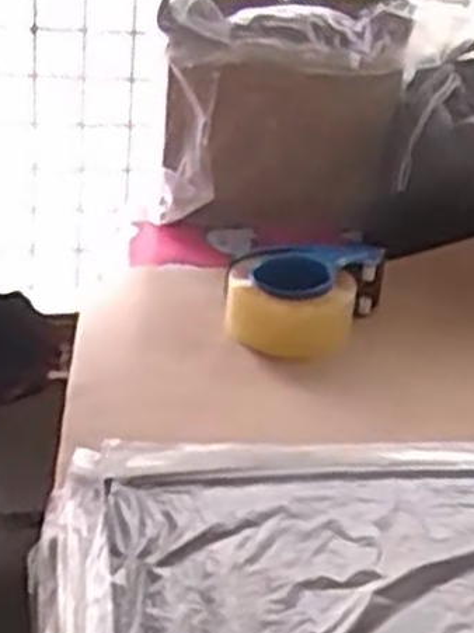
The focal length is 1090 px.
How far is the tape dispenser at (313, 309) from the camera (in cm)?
106.1
